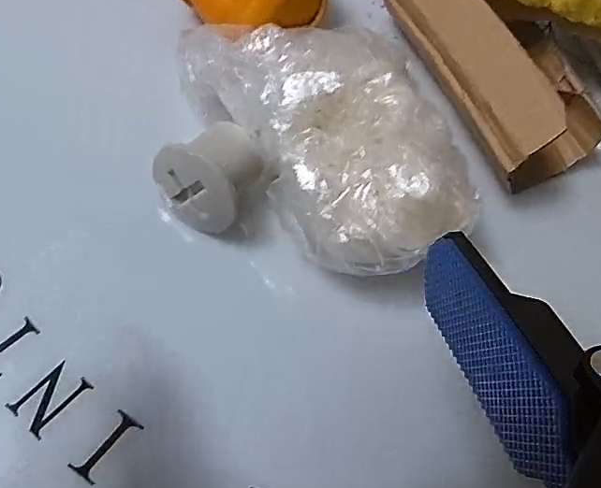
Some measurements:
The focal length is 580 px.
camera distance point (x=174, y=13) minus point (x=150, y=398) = 3 in
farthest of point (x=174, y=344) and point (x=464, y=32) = point (x=464, y=32)
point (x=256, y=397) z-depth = 7 in
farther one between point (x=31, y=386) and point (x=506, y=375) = point (x=31, y=386)
